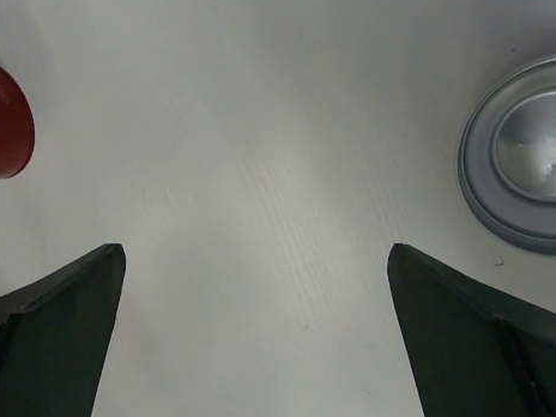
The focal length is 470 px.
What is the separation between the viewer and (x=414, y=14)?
0.218m

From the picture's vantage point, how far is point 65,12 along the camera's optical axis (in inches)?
10.85

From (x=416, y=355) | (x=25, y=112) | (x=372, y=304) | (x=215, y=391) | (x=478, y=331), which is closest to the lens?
(x=478, y=331)

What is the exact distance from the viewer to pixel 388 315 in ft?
0.901

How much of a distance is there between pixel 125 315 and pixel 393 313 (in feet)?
0.629

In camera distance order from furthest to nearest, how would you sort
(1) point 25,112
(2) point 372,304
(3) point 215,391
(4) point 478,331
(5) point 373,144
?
(3) point 215,391, (1) point 25,112, (2) point 372,304, (5) point 373,144, (4) point 478,331

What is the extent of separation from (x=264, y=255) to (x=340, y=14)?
0.469 ft

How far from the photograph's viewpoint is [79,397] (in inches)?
4.48

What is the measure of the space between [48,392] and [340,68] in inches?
7.67

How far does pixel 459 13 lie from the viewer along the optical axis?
0.213m

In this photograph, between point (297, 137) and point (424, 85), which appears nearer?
point (424, 85)

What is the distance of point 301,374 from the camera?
309 mm

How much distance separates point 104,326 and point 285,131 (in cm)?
15.6

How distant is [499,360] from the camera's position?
0.084 meters

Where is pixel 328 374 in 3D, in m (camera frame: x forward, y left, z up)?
(0.302, -0.032, -0.105)

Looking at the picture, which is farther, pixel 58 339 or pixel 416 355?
pixel 416 355

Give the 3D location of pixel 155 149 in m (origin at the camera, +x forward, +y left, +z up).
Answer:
(0.287, 0.076, 0.037)

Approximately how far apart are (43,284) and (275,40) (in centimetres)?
18.0

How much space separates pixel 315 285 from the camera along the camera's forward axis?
283 millimetres

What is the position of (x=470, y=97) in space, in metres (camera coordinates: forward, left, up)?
(0.223, -0.091, 0.053)

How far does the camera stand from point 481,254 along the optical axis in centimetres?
24.6

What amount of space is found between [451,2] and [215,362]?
0.862ft

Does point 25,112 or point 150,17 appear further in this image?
point 25,112
